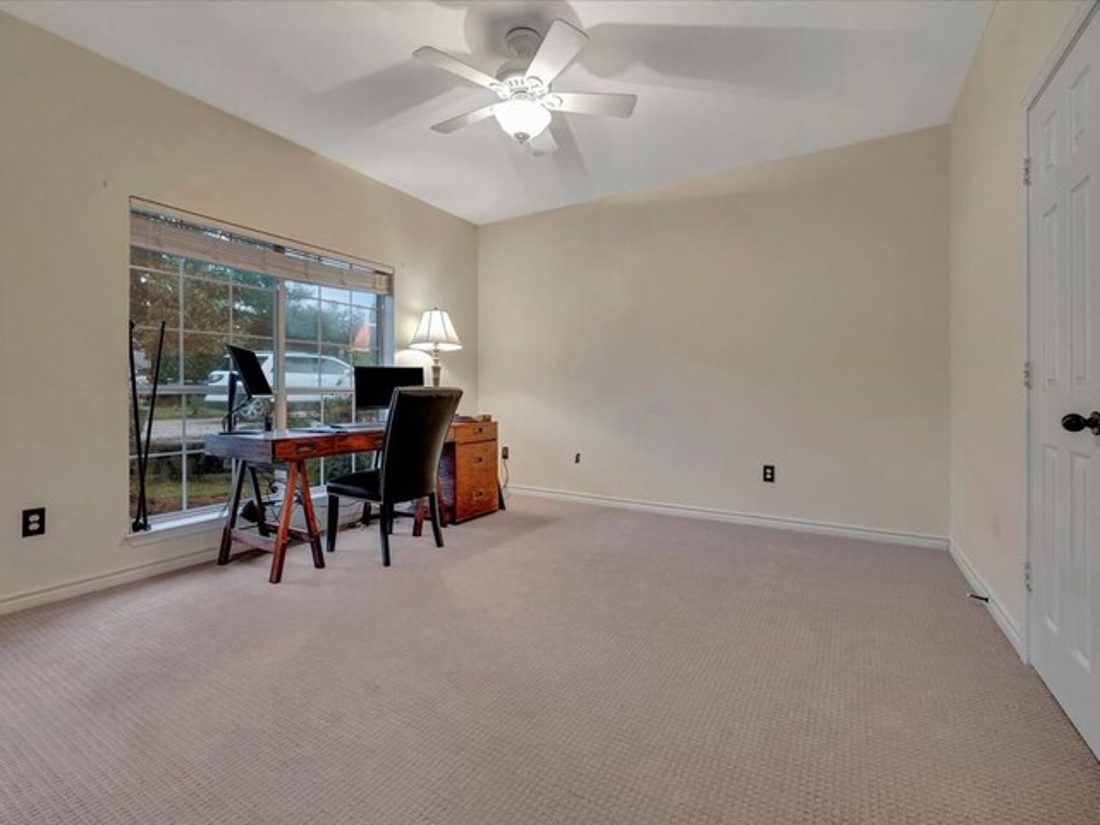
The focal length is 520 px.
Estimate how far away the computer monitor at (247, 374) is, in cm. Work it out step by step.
Edges: (238, 346), (259, 396)
Real size ≈ 29.3 cm
Size in the image = √((259 − 238)² + (396 − 346)²) = 54 px
Distance = focal length × real size ÷ size in the image = 520 × 29.3 ÷ 54 = 282.1 cm
